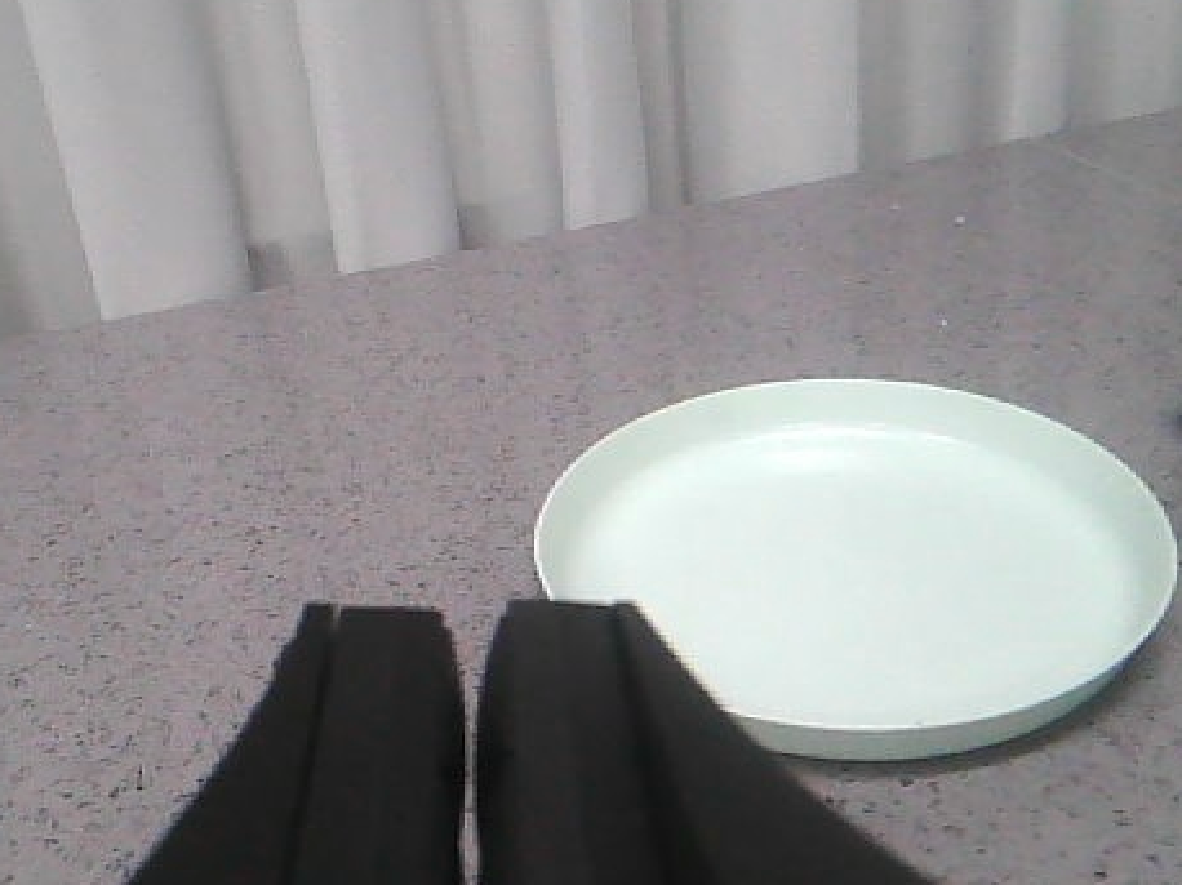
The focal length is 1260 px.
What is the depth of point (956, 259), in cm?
59.6
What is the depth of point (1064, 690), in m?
0.310
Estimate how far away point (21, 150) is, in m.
0.672
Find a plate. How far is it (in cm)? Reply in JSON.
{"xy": [894, 571], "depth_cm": 38.8}
